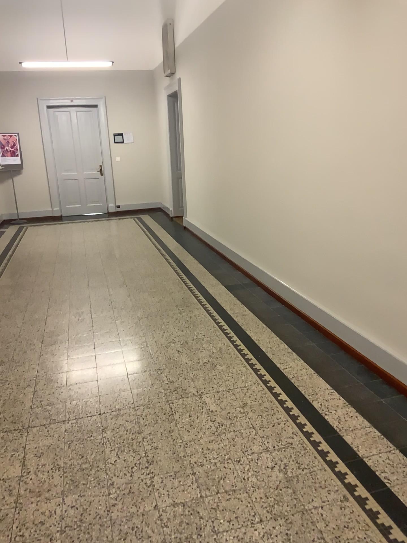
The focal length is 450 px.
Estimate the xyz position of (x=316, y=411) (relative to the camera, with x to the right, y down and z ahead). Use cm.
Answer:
(64, 83, 255)

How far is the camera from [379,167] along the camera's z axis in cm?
274

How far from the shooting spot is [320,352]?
3246 millimetres

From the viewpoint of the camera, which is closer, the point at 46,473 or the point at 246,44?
the point at 46,473

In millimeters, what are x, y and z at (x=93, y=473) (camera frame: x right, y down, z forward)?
(-525, 996, 2162)

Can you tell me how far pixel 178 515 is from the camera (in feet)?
6.23

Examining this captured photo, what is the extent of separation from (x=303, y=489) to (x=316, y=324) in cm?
186

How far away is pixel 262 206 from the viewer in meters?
4.59

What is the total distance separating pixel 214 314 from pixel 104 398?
1519 millimetres

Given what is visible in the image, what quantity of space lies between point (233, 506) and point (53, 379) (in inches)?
63.0

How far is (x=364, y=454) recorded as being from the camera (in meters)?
2.19

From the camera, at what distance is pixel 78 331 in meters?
3.82

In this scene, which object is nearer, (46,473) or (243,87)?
(46,473)

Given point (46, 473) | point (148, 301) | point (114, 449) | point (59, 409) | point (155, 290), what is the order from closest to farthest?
point (46, 473) < point (114, 449) < point (59, 409) < point (148, 301) < point (155, 290)

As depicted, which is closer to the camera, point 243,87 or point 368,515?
point 368,515

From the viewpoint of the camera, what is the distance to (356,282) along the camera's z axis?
10.3 ft

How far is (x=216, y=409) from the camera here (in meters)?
2.63

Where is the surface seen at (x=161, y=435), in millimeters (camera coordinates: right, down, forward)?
(-224, 911, 2424)

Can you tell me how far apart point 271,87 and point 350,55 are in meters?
1.27

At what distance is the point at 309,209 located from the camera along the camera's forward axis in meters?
3.67

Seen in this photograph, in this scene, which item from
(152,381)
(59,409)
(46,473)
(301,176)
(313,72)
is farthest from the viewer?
(301,176)

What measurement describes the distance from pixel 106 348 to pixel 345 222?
201cm

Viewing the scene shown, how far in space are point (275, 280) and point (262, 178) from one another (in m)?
1.03
